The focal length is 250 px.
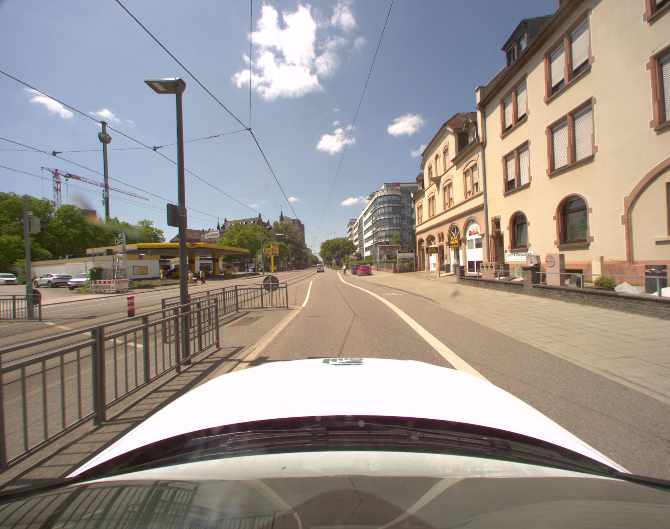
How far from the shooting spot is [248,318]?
7.34 meters

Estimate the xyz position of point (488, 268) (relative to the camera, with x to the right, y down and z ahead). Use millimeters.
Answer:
(6943, 270, 11733)

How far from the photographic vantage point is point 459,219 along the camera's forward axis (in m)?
20.4

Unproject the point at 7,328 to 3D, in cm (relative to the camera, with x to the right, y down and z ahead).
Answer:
(-1021, 199, 770)

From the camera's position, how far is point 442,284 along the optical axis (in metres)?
14.2

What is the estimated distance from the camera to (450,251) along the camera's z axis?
22.6 meters

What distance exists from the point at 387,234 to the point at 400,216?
5964 mm

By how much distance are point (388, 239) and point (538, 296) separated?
195ft

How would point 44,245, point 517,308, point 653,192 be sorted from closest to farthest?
point 517,308 → point 653,192 → point 44,245

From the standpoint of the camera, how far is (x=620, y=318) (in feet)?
18.0

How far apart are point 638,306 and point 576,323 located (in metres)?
1.64

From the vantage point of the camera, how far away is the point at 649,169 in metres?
7.82

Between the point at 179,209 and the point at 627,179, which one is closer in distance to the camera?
the point at 179,209

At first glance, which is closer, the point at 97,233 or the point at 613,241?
the point at 613,241

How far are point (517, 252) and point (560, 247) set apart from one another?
2.70 meters

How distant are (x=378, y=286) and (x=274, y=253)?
55.1m

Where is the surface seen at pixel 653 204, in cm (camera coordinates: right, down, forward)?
(976, -178, 779)

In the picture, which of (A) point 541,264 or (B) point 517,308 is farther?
(A) point 541,264

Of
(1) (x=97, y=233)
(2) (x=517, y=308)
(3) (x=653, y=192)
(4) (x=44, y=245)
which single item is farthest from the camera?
(1) (x=97, y=233)

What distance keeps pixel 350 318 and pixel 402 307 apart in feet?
7.73

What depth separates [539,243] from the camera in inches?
483

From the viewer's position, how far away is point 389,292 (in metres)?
12.9

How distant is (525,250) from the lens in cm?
1320
